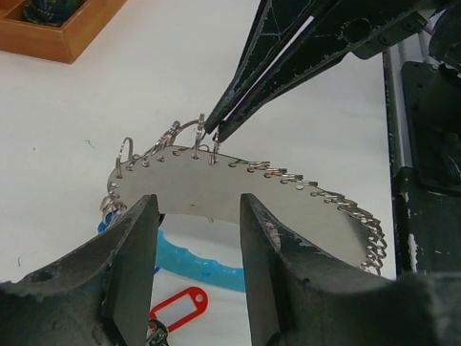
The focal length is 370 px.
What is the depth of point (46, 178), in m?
0.36
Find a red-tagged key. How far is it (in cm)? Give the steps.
Pixel: (185, 306)
Opposite edges: (160, 320), (205, 294)
Size in the image = √((205 − 160)² + (320 − 294)²) = 52 px
Real size ≈ 3.9 cm
Depth = focal length × real size ÷ size in the image = 370 × 3.9 ÷ 52 = 27.8 cm
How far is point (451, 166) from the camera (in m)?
0.36
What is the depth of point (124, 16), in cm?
55.2
